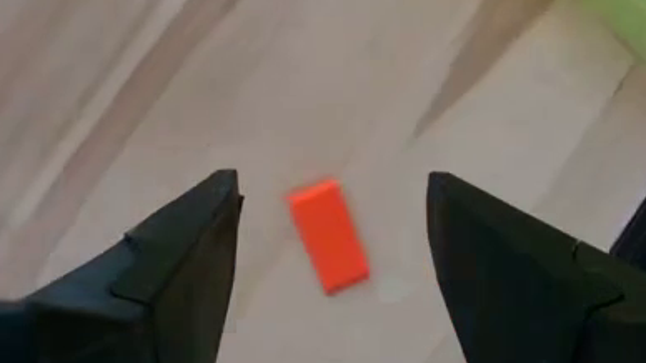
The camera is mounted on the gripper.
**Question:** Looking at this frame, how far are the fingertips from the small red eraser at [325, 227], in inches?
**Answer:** roughly 4.2 inches

